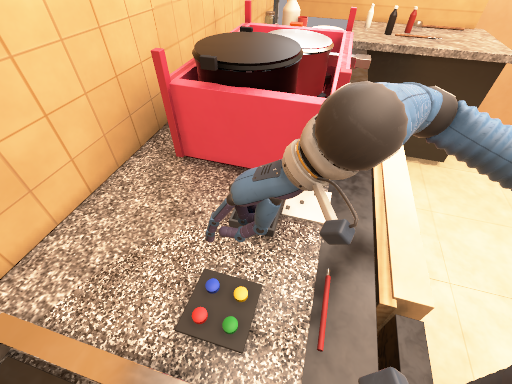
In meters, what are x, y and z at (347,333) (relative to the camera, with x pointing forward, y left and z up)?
(0.535, -0.186, -0.287)

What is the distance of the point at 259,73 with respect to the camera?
2.116 ft

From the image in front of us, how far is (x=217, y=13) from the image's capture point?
4.087ft

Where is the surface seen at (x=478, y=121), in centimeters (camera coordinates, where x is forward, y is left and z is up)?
(54.5, -46.1, 14.6)

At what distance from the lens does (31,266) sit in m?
0.579

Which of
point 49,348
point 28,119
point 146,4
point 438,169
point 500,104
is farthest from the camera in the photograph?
point 500,104

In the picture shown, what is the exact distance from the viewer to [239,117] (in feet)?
2.268

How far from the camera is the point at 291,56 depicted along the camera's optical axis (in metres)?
0.671

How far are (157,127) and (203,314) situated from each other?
0.729 metres

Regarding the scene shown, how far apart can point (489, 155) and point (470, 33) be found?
2.275 metres

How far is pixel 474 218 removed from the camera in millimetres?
1920

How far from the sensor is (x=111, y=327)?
0.491 m

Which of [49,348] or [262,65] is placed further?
[262,65]

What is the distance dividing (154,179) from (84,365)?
1.598 feet

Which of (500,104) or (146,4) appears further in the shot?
(500,104)

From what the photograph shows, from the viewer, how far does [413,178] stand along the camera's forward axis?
2.233 m

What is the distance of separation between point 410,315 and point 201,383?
1.717 feet

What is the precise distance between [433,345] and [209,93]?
5.150 ft

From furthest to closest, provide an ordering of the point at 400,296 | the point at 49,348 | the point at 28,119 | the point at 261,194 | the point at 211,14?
the point at 211,14
the point at 400,296
the point at 28,119
the point at 49,348
the point at 261,194

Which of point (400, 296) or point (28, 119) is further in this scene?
point (400, 296)

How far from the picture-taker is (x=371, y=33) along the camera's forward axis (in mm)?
2035

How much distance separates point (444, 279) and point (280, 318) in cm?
154.2

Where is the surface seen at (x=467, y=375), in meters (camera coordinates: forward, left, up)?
(1.227, -0.985, -0.855)
